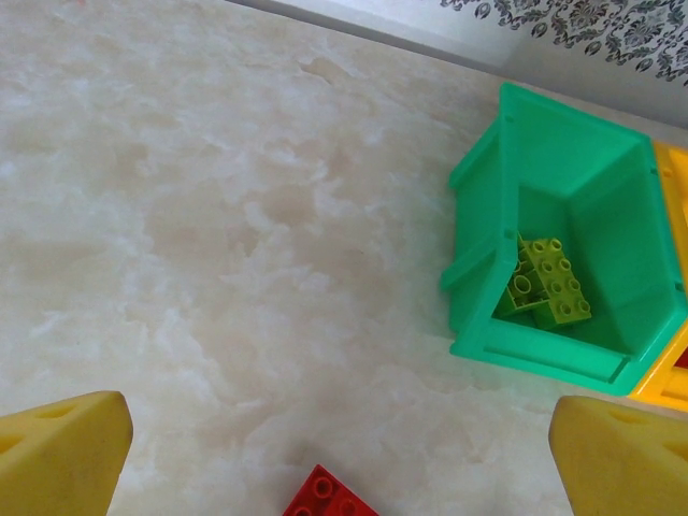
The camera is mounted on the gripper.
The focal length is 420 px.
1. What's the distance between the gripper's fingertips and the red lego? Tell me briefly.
The gap is 14.2 centimetres.
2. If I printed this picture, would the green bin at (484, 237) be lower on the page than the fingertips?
No.
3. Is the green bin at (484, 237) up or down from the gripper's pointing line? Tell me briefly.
The gripper should go down.
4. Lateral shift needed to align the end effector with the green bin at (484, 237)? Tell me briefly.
Maybe 8.9 centimetres to the right.
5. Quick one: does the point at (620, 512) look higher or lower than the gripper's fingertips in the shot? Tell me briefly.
In the shot, the point at (620, 512) appears lower than the gripper's fingertips.
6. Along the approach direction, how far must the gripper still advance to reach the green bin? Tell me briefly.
Something like 17.3 centimetres.
